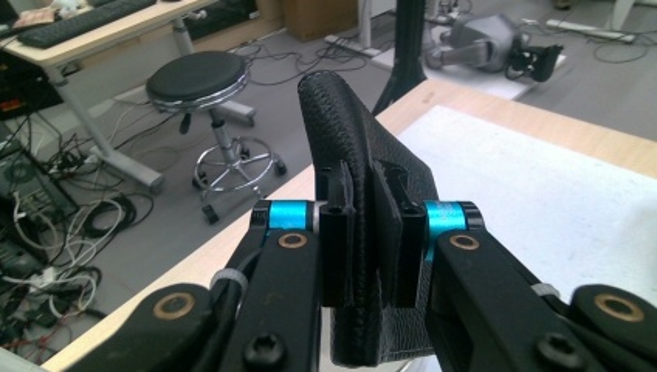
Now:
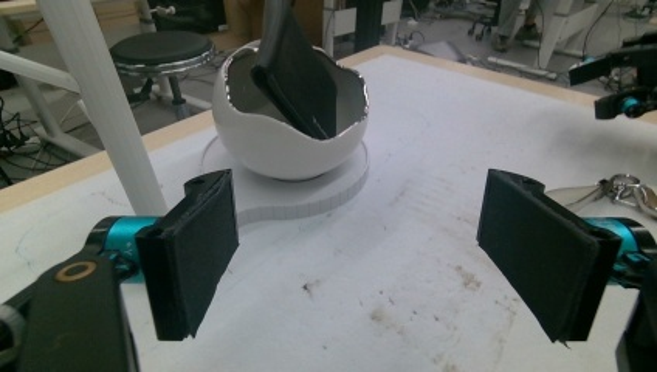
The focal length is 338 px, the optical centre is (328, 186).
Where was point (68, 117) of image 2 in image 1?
[118, 129]
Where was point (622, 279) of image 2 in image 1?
on the gripper
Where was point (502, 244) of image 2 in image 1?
on the gripper
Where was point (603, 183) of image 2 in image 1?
out of view
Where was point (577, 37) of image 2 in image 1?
out of view
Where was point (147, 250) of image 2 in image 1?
on the gripper
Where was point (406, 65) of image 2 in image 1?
[463, 126]
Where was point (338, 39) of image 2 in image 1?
[375, 17]
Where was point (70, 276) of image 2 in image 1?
on the gripper
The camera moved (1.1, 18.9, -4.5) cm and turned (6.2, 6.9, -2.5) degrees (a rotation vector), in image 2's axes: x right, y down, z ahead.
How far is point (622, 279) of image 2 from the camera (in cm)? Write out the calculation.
In image 1: it moves with the camera, so can't triangulate
Depth by eye ≈ 7.1 cm
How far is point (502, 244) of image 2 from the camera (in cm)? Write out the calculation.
In image 1: it moves with the camera, so can't triangulate
Depth by eye ≈ 9.4 cm
